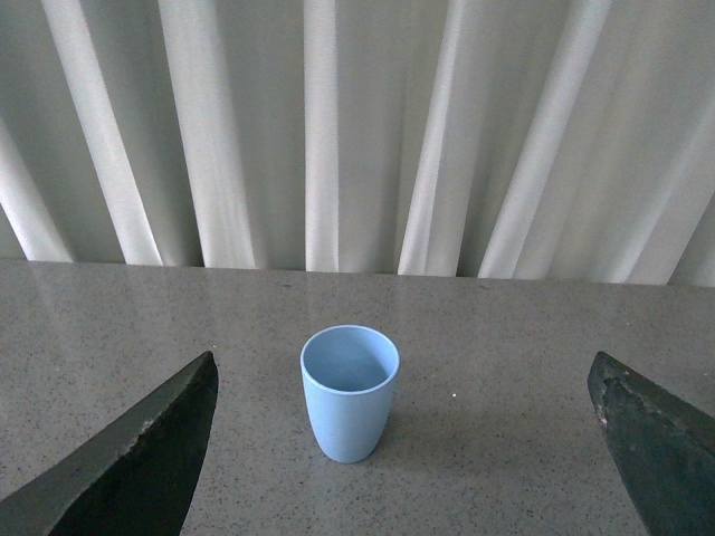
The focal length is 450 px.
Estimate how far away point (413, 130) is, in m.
0.566
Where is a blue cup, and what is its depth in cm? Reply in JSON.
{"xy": [349, 362], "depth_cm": 40.7}
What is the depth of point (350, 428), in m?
0.351
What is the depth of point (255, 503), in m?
0.360
